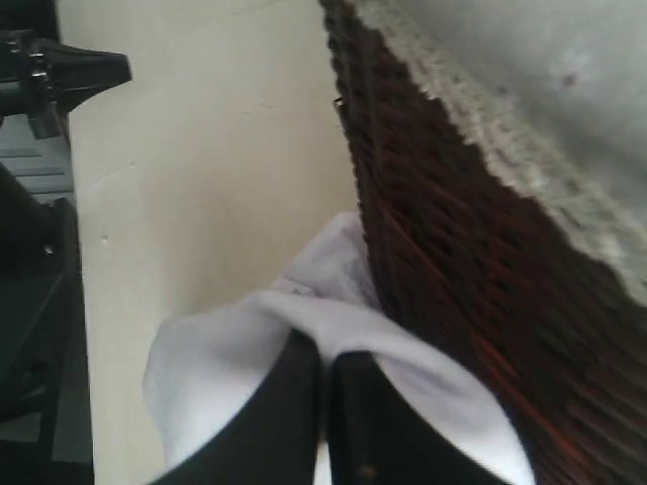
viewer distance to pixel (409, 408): 8 centimeters
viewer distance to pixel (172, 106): 69 centimeters
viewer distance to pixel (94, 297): 52 centimeters
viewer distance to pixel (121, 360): 47 centimeters
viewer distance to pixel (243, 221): 55 centimeters
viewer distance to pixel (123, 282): 52 centimeters
